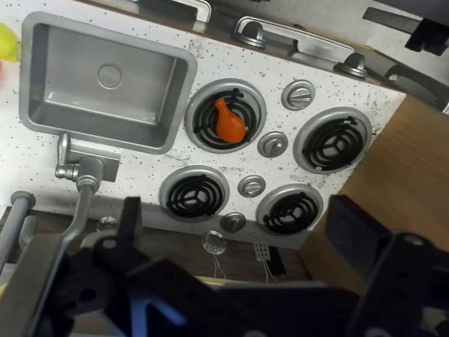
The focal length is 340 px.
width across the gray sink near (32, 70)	24.7 centimetres
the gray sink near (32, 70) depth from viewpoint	50.5 centimetres
